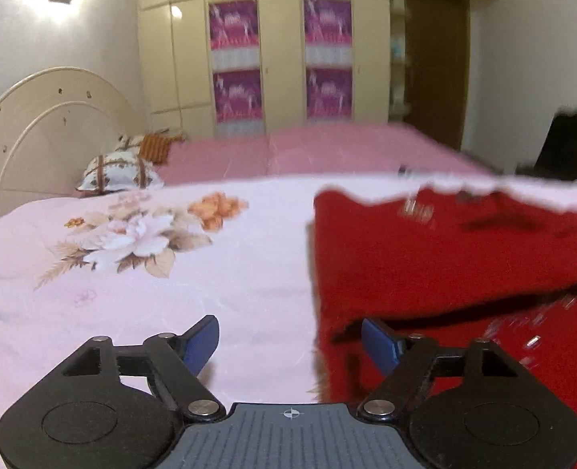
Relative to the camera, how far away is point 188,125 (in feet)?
7.81

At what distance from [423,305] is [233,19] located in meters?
2.57

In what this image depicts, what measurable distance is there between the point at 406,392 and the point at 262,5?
263.9 centimetres

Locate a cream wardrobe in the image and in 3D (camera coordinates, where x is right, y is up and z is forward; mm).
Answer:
(284, 52), at (-38, 1485, 2138)

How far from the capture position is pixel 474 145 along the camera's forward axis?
3005 mm

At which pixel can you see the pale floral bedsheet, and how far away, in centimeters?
(132, 293), 22.7 centimeters

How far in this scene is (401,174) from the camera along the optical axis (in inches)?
42.30

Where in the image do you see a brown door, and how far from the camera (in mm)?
(435, 52), 2549 mm

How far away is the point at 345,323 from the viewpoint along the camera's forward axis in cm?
16.8

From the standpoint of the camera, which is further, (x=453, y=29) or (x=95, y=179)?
(x=453, y=29)

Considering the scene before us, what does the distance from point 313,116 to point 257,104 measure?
0.48m

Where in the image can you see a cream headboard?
(43,132)

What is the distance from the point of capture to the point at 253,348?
18.4cm

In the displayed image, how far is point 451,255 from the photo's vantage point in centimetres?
22.6

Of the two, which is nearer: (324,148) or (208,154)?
(324,148)

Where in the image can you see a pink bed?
[311,148]

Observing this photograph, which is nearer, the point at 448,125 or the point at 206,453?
the point at 206,453

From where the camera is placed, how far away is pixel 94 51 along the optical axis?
4.313ft

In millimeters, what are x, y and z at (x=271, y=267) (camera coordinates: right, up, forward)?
(-14, -28, 255)

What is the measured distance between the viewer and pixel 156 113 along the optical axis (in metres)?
2.29

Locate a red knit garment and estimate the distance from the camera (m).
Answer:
(431, 261), 0.219 m

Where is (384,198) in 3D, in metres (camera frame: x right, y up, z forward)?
(0.120, 0.046, 0.364)

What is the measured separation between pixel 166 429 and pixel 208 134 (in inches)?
104.12
